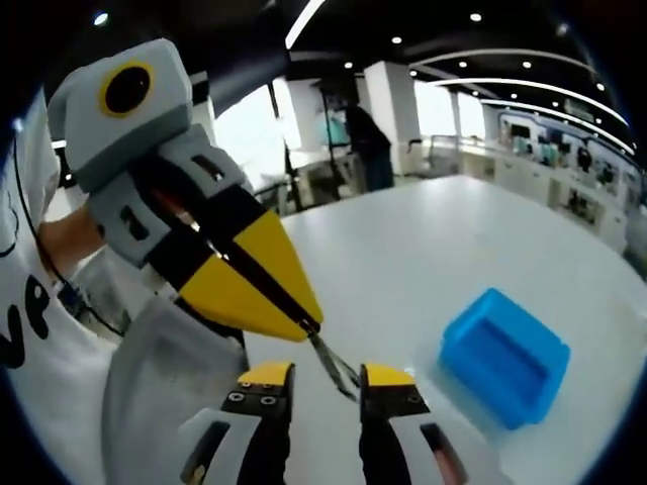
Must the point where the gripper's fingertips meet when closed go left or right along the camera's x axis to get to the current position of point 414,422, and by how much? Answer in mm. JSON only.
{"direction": "right", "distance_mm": 26}

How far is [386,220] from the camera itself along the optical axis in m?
0.581

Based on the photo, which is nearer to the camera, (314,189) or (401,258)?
(401,258)

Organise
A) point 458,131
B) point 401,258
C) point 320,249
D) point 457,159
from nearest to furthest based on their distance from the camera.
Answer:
point 401,258 → point 320,249 → point 457,159 → point 458,131

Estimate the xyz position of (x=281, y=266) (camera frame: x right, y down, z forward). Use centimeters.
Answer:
(-1.6, 0.3, 7.7)

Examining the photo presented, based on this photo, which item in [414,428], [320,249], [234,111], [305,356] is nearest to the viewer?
[414,428]

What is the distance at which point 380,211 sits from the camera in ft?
2.096

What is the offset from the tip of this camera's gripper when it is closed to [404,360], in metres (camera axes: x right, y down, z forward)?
(0.097, 0.071, 0.114)

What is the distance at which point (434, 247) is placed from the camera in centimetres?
43.7

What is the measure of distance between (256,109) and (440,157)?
272.1 cm

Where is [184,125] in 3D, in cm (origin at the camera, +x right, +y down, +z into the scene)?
(-8.1, -7.5, 8.4)

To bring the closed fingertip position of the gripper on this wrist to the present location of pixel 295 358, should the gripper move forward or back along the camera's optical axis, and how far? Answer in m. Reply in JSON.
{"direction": "forward", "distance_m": 0.146}

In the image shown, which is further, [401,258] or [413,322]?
[401,258]

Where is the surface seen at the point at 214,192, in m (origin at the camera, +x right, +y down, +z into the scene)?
(-0.048, -0.028, 0.080)

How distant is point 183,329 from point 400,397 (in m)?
0.276

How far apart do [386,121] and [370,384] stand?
3801 millimetres

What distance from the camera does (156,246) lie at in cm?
6.4

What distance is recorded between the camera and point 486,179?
2.535 m

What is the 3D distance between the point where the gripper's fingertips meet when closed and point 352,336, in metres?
0.174

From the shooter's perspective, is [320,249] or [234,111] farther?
[234,111]

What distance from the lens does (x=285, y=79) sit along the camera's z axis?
2746 mm

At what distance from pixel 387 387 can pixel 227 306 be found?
7.4 cm

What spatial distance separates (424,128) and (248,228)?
183.82 inches

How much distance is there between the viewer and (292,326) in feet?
0.232

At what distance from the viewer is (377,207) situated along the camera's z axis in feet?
2.208

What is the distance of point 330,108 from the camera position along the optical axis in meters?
1.426

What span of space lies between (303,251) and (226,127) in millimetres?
3269
